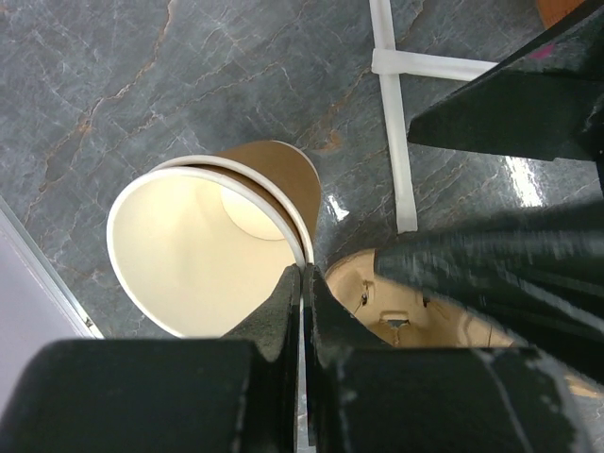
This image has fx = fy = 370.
depth of the surface at (585, 111)
Use a full sentence. -> The surface at (585, 111) appears at a camera distance of 13.8 centimetres.
The surface at (394, 296) to the surface at (252, 136), how far? Use a full sentence. -> The distance separating the surface at (394, 296) and the surface at (252, 136) is roughly 15.7 centimetres.
For this image, determine the depth of the surface at (559, 329). Use a full sentence. -> From the look of it, the surface at (559, 329) is 10.8 centimetres from the camera.
the surface at (65, 296) further than 70 centimetres from cam
Answer yes or no. -> No
